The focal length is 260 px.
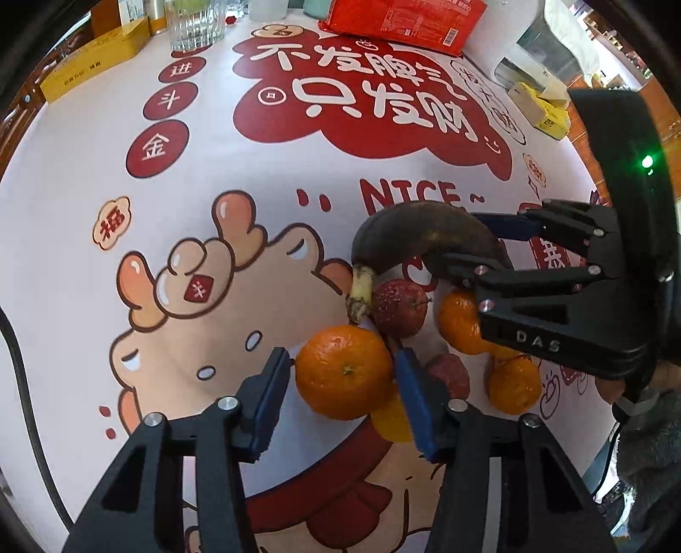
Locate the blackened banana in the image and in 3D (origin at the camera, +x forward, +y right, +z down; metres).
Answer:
(425, 238), at (0.146, 0.051, -0.029)

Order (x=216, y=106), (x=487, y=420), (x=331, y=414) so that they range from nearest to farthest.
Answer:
(x=487, y=420) → (x=331, y=414) → (x=216, y=106)

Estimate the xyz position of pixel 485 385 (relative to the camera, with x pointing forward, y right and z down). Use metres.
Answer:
(0.161, 0.107, 0.071)

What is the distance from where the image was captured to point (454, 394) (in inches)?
4.96

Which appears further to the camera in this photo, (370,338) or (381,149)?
(381,149)

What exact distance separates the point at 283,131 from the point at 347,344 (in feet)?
0.532

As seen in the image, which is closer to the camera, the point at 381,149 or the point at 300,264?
the point at 300,264

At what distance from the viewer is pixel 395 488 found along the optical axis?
0.128 m

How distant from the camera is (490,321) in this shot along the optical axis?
3.88 inches

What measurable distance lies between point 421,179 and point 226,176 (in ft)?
0.482

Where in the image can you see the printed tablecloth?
[85, 256]

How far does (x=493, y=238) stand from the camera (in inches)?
6.19

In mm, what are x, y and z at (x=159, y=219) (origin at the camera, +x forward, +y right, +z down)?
(133, -113, -44)

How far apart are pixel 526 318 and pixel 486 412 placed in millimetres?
111

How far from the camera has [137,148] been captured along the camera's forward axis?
0.454ft

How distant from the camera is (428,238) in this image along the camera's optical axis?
0.146m

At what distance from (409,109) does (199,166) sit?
208 millimetres

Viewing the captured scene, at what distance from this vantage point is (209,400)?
118 millimetres

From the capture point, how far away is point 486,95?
294 mm
